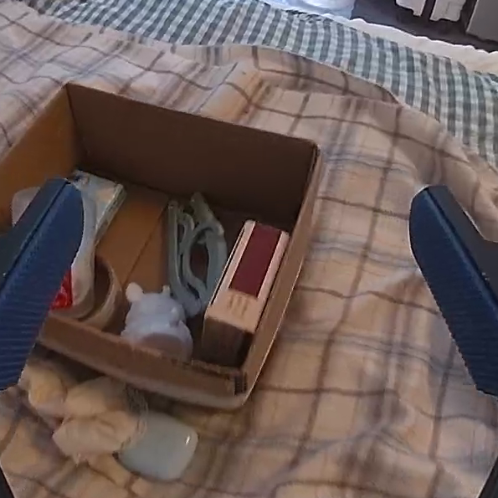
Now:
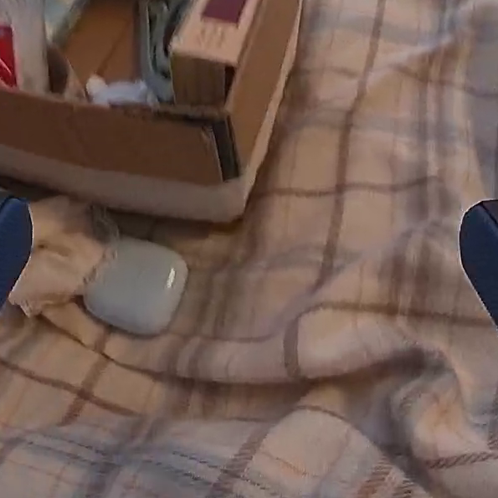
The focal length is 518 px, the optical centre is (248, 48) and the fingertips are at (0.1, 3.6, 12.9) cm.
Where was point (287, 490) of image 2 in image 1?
out of view
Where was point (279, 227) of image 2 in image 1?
[269, 417]
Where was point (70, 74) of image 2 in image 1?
[113, 280]
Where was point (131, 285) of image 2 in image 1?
[155, 449]
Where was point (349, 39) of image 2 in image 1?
[341, 263]
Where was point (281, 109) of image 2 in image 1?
[279, 323]
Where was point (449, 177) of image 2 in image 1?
[402, 391]
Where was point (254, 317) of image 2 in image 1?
[245, 480]
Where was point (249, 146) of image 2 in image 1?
[255, 371]
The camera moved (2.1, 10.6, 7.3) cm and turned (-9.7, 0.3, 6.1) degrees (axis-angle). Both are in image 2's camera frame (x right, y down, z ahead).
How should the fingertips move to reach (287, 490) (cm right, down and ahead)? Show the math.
Match in image 1: out of view, so can't triangulate
Estimated depth ≈ 13.0 cm
Right of the camera ≈ 1.4 cm
Down from the camera ≈ 15.3 cm
From the fingertips = (right, down, depth) - fingertips = (1.4, 15.3, 13.0) - (0.1, 3.6, 12.9) = (1.3, 11.7, 0.1) cm
Between the fingers? no
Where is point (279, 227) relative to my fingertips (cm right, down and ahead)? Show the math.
Match in image 1: (269, 417)
Lens distortion: too large to triangulate
Estimated depth ≈ 26.1 cm
Right of the camera ≈ 1.7 cm
Down from the camera ≈ 9.4 cm
From the fingertips = (right, down, depth) - fingertips = (1.7, 9.4, 26.1) - (0.1, 3.6, 12.9) = (1.6, 5.8, 13.2) cm
Between the fingers? no
